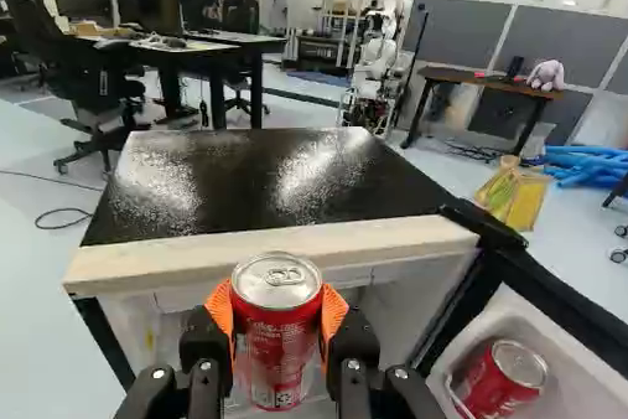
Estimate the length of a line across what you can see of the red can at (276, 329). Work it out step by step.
Actual span: about 10.8 cm
Edges: (276, 252), (276, 409)
Span in the image = 409 - 252 = 157 px
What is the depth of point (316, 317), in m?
0.171
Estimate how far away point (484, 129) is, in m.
2.827
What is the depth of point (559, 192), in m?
2.299
